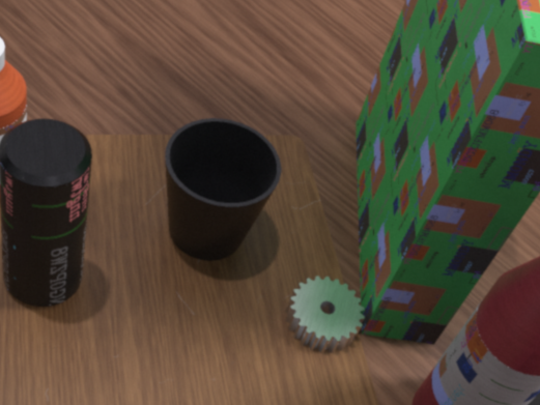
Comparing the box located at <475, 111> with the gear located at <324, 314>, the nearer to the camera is the box.
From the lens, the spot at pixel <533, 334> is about 19.2 in away.
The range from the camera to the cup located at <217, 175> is 26.3 in.
